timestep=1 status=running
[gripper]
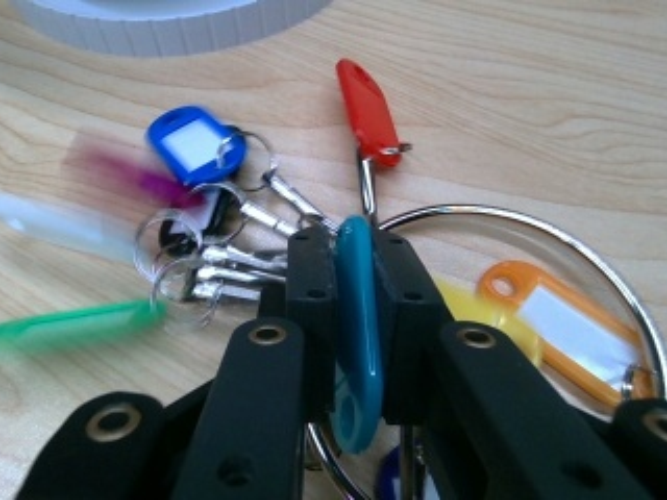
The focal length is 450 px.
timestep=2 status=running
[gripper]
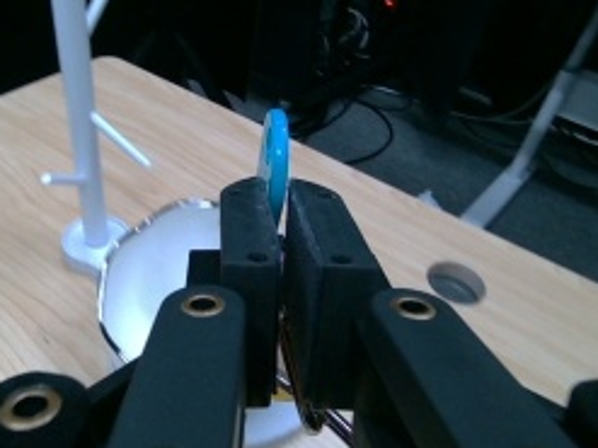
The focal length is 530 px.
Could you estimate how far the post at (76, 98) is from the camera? around 33.6 cm
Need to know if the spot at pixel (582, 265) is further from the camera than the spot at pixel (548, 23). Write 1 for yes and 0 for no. 0
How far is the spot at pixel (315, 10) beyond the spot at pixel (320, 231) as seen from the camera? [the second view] around 150.4 cm
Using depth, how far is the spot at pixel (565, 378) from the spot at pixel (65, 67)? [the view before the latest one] around 19.6 cm
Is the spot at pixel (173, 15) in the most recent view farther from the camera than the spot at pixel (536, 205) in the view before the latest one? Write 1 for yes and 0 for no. 1
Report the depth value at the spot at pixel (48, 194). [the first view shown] around 13.7 cm
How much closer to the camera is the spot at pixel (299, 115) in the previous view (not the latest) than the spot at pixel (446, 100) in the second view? 150.5 cm
